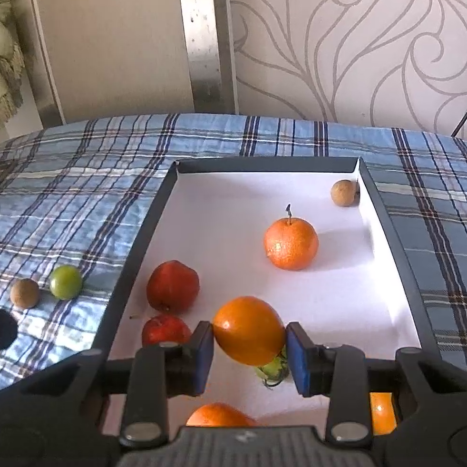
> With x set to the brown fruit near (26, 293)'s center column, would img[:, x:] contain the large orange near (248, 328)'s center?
Yes
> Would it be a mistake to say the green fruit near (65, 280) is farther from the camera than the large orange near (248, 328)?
No
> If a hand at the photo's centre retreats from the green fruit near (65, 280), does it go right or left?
Right
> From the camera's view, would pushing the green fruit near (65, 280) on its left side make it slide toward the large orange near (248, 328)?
Yes
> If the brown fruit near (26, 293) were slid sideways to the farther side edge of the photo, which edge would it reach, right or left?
Right
